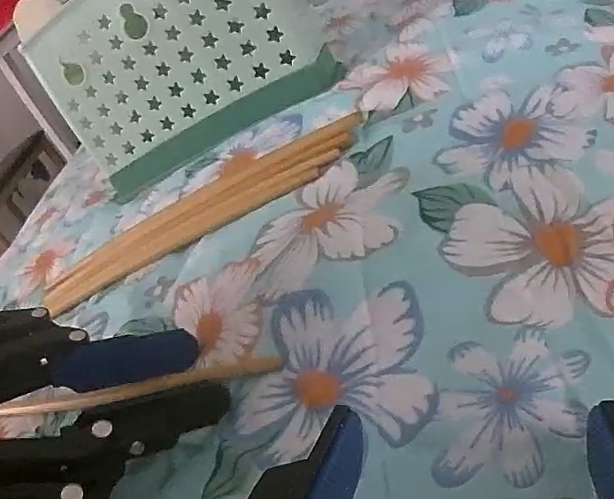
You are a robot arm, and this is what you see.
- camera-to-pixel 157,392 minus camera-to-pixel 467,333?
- 2.7 cm
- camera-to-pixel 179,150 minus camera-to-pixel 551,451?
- 23.6 cm
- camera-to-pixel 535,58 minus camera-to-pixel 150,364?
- 5.9 cm
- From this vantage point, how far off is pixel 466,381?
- 13.4 cm
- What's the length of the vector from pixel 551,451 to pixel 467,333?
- 4.5 cm
